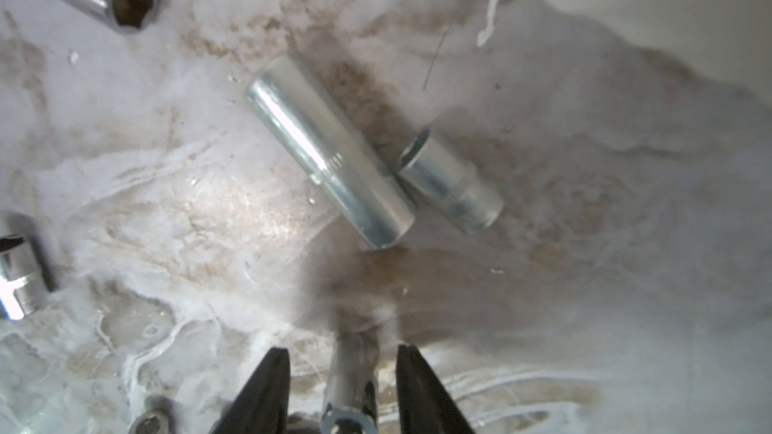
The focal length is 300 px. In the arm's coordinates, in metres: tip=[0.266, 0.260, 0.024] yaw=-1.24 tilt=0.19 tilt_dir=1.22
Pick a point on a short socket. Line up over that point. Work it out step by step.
Short socket: at (10, 271)
Where the gripper would land: (346, 361)
Offset right in the image ≈ -0.114 m
Offset up in the image ≈ 0.022 m
Image right, in the arm's axes = (cos(yaw), sin(yaw)) = (cos(-1.24), sin(-1.24)) = (0.325, -0.946)
Image up, in the arm's axes = (-sin(yaw), cos(yaw)) = (0.946, 0.325)
Move = offset right · image right + offset up · image up = -0.114 · (0.325, -0.946) + 0.022 · (0.946, 0.325) = (-0.016, 0.115) m
New position = tip + move = (0.266, 0.260) + (-0.016, 0.115) = (0.250, 0.375) m
Length of the move = √((-0.016)² + 0.115²) = 0.116 m
Lined up before the move (within 0.02 m)? 0.116 ≥ 0.02, so no
